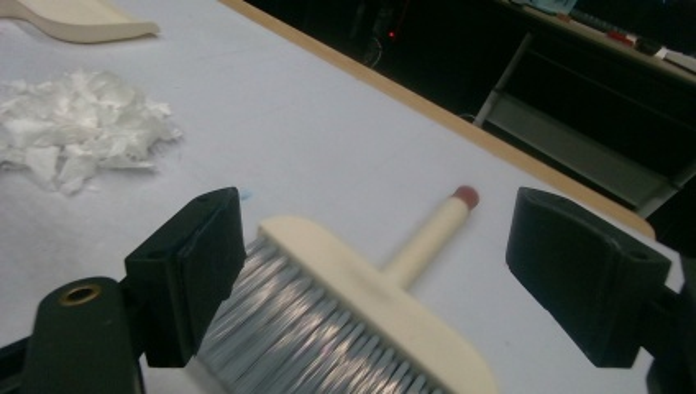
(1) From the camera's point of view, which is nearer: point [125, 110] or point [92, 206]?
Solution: point [92, 206]
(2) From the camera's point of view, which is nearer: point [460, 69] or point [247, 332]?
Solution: point [247, 332]
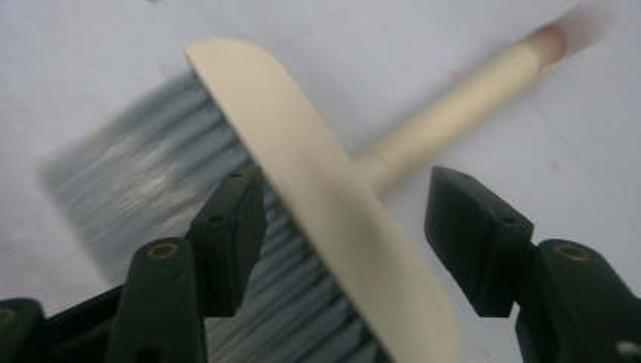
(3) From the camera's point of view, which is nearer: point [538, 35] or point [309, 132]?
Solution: point [309, 132]
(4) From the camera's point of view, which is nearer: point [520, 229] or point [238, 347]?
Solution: point [520, 229]
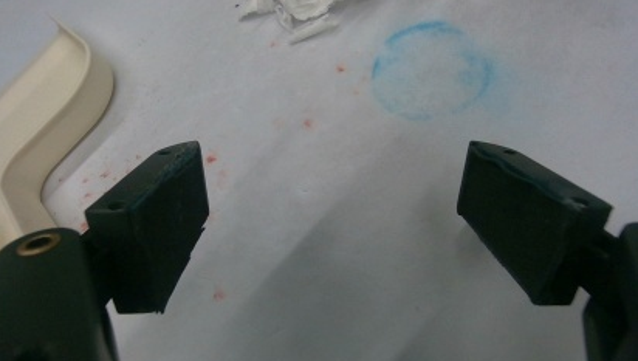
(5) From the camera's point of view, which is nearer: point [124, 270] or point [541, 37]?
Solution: point [124, 270]
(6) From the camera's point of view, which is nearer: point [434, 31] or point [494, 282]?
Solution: point [494, 282]
